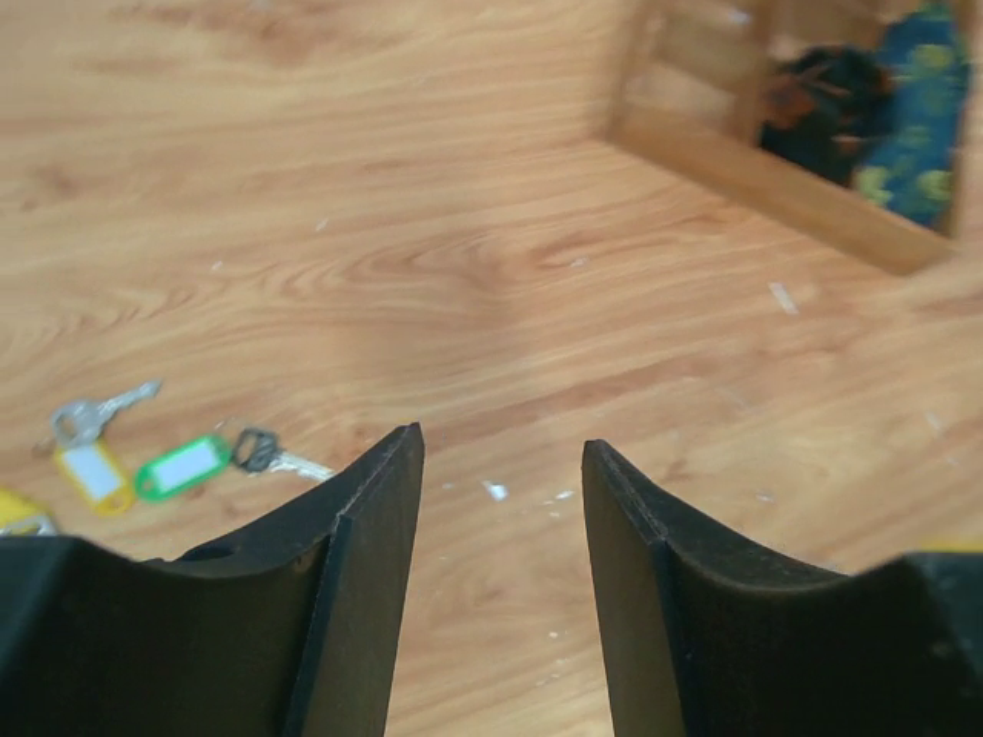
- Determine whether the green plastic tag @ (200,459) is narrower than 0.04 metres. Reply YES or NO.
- YES
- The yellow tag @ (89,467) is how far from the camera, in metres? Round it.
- The camera is 0.30 metres from the yellow tag @ (89,467).
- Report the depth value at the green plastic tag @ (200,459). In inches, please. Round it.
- Roughly 12 inches.
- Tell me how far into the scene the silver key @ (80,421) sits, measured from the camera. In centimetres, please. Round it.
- Somewhere near 31 centimetres.
